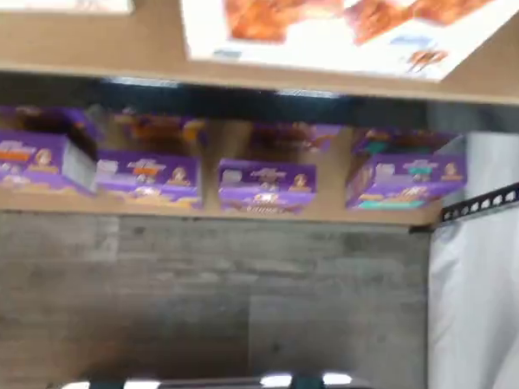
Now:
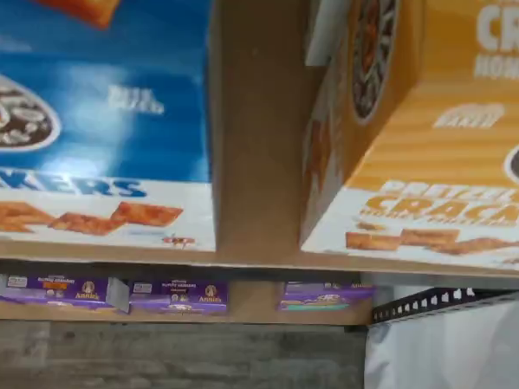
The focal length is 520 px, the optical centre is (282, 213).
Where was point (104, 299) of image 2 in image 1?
[195, 185]
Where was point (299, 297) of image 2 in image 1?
[384, 190]
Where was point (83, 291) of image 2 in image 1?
[174, 178]
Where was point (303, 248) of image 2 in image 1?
out of view
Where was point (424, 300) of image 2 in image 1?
out of view
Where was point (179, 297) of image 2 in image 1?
[269, 185]
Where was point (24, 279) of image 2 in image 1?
[114, 164]
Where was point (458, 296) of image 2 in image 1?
out of view
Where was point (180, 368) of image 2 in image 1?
[248, 264]
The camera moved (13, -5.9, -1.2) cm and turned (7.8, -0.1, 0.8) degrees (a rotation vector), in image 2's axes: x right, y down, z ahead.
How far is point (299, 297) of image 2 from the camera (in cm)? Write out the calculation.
Match in image 1: (384, 190)
Lens distortion: small
With the camera's turn undone = (384, 190) rotated by (-7.8, 0.1, -0.8) degrees = (385, 260)
Disparity in x = 385 - 299 = 86 px
Pixels from centre = 385 - 282 = 103 px
Depth = (focal length * move right - pixels from centre * move ahead) / disparity = (520 * 13 - 103 * (-1.2)) / 86 = (6760 - (-123.6)) / 86 = 6883.6 / 86 = 80.0 cm
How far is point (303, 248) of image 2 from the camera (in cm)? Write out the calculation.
Match in image 1: out of view, so can't triangulate
Depth ≈ 31.5 cm
